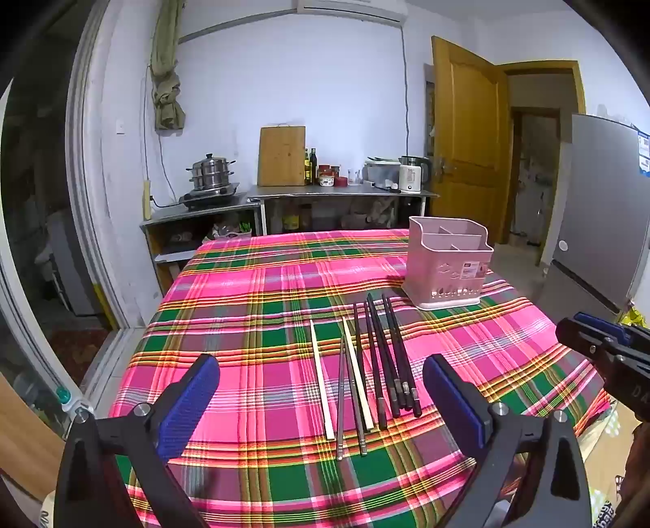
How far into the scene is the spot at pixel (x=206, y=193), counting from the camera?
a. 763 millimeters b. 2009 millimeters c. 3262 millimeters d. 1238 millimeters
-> d. 1238 millimeters
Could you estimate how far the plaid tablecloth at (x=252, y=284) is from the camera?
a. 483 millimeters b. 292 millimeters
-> a. 483 millimeters
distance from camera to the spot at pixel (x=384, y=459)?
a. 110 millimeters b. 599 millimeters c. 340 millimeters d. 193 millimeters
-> d. 193 millimeters
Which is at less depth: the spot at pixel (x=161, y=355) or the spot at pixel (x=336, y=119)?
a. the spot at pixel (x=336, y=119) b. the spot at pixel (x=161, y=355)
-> b. the spot at pixel (x=161, y=355)
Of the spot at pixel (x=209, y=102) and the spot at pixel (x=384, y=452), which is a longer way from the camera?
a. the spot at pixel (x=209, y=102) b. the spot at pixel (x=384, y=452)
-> a. the spot at pixel (x=209, y=102)
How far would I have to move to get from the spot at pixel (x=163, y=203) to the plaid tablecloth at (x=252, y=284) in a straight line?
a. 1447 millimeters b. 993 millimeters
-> a. 1447 millimeters
